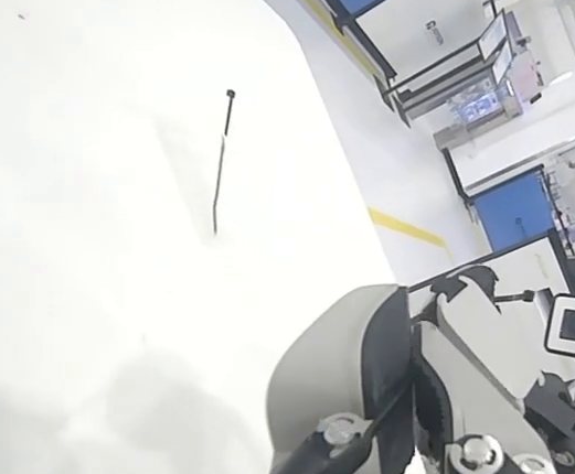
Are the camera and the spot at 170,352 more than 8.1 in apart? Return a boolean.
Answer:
True
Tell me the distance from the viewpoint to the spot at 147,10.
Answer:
16.7 in.
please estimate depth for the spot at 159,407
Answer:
10.3 in.
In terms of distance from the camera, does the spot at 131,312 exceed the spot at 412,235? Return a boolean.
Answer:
False
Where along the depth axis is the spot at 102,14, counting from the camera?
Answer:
14.9 in.
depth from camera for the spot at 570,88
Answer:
145.1 in.
